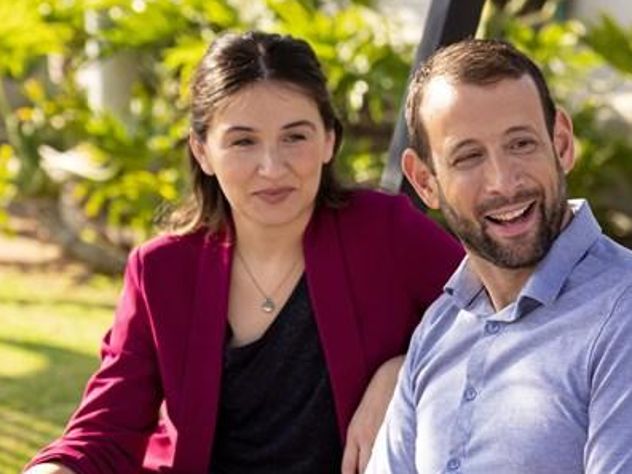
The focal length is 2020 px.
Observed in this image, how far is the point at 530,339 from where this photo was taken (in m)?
2.84

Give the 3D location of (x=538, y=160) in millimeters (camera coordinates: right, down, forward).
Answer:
(326, -112, 2951)

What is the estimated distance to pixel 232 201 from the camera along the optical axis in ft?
11.8

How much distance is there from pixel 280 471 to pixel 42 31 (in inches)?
271

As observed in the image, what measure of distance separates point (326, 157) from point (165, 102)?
7.49m

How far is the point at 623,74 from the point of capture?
976 cm

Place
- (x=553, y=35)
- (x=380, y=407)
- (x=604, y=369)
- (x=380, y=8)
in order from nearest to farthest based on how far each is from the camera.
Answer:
1. (x=604, y=369)
2. (x=380, y=407)
3. (x=553, y=35)
4. (x=380, y=8)

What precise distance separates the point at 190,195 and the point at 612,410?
1324 mm

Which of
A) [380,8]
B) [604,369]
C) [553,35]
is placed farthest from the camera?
[380,8]

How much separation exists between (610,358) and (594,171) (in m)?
7.78

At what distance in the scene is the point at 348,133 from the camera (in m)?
10.7

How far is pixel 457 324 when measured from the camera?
3038 mm

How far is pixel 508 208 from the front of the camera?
292 centimetres

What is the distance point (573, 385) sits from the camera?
274 cm

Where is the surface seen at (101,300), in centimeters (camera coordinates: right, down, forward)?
(-110, 33, 1050)

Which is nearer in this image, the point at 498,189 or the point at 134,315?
the point at 498,189

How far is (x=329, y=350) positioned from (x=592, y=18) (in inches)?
326

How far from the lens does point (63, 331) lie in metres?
9.51

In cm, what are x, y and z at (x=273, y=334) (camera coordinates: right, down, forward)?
(-7, 17, 359)

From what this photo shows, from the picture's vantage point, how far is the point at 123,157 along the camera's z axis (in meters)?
10.1

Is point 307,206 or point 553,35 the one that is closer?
point 307,206

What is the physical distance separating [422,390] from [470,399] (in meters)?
0.17

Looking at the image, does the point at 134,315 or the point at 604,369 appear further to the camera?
the point at 134,315
